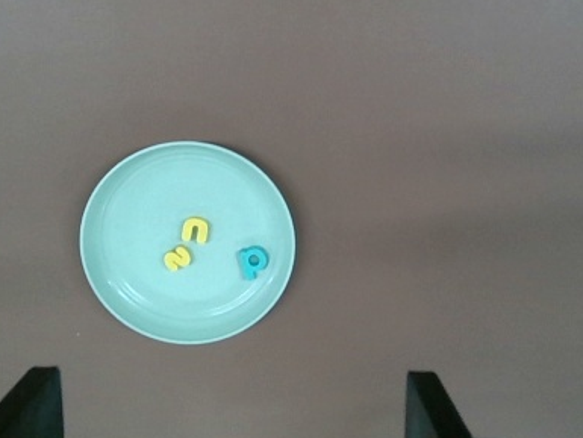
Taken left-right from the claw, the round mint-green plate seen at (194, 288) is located seven centimetres left.
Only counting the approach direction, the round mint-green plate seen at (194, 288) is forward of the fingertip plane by forty centimetres.
